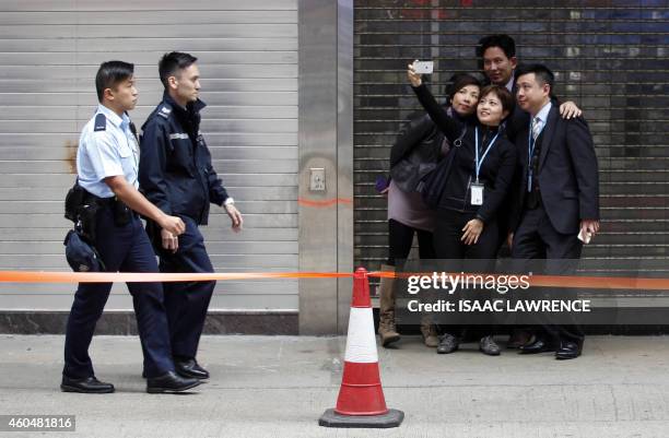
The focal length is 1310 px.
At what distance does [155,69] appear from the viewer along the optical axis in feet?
29.7

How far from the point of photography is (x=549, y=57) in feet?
30.0

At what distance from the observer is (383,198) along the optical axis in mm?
9180

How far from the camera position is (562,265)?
8.37m

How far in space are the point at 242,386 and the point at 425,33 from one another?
2937 mm

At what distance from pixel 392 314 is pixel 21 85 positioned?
9.89 ft

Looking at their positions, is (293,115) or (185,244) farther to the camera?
(293,115)

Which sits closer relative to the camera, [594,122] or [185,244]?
[185,244]

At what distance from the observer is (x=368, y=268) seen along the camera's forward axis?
365 inches

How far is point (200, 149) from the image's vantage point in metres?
7.75

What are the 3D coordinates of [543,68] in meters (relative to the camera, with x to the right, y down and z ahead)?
(1.34, -0.96, 8.34)

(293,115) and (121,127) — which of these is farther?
(293,115)

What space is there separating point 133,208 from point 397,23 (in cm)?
285

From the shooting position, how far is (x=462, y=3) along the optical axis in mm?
9094

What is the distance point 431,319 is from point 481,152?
4.11ft

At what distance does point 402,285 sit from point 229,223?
1.29 meters

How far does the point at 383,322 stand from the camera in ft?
29.0

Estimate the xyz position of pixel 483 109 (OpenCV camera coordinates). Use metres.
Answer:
(0.95, -0.70, 8.34)

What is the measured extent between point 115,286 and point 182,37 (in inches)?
70.9

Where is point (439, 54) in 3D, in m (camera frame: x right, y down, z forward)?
(0.74, -1.15, 9.12)

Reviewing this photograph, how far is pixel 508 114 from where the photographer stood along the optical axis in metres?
8.52
